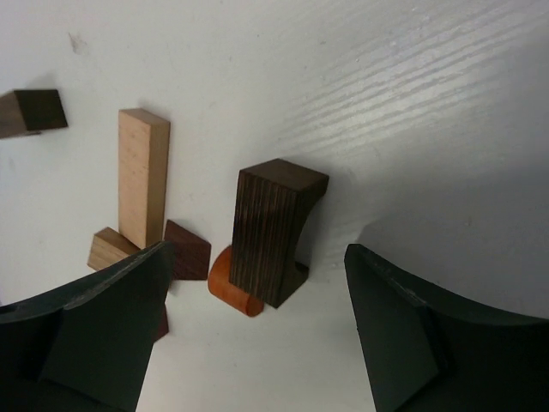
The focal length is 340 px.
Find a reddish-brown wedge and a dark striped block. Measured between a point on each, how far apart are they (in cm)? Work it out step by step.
Reddish-brown wedge: at (187, 249), depth: about 20.7 cm
Dark striped block: at (270, 227), depth: about 14.0 cm
Gap across the image: about 5.4 cm
Depth gap = 20.7 - 14.0 = 6.7 cm
Distance = sqrt(gap across the image^2 + depth gap^2) = sqrt(5.4^2 + 6.7^2) = 8.6 cm
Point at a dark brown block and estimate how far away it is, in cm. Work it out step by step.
Location: (33, 112)
Opposite edges: (28, 89), (34, 134)
Apparent size = sqrt((34 - 28)^2 + (134 - 89)^2) = 45 px
Physical size: about 3.2 cm
Distance from the camera = focal length * physical size / apparent size = 340 * 3.2 / 45 = 24.2 cm
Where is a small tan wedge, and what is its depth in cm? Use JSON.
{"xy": [110, 249], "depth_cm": 22.9}
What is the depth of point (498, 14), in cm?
10.1
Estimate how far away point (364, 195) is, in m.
0.143
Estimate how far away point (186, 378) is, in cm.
27.8
